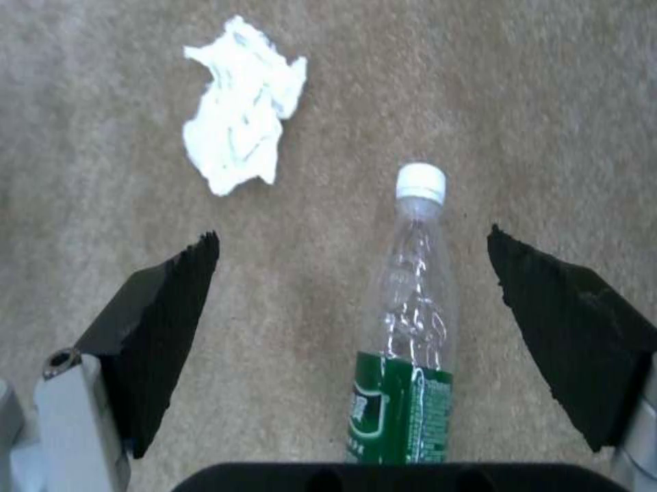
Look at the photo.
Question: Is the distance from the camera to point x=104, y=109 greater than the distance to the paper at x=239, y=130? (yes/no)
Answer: Yes

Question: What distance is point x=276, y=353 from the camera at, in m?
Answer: 0.248

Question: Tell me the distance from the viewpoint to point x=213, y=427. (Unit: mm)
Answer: 251

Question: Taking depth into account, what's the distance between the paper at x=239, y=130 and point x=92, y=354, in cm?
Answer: 20.7

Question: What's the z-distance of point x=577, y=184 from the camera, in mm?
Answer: 224

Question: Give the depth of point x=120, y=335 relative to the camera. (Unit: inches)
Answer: 2.9

